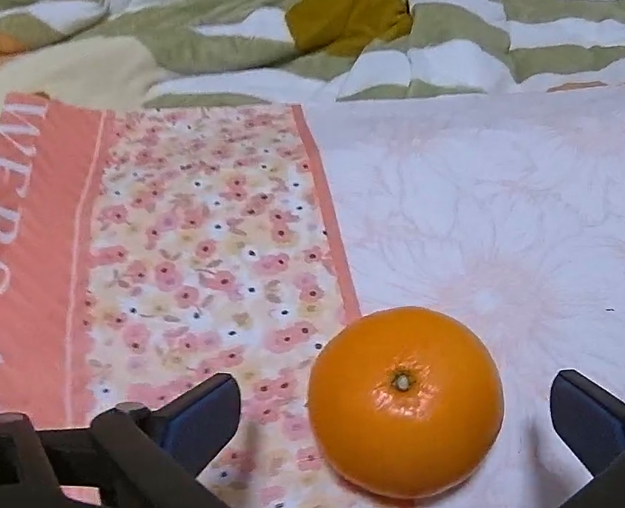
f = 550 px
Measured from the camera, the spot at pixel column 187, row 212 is 23.8cm away.
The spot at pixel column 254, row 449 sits 18.0cm from the camera.
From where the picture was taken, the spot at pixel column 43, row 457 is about 8.3cm away.
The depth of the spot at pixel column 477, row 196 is 23.7cm.
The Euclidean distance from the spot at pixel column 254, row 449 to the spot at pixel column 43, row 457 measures 10.5cm.
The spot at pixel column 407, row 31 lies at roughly 56.4cm from the camera.
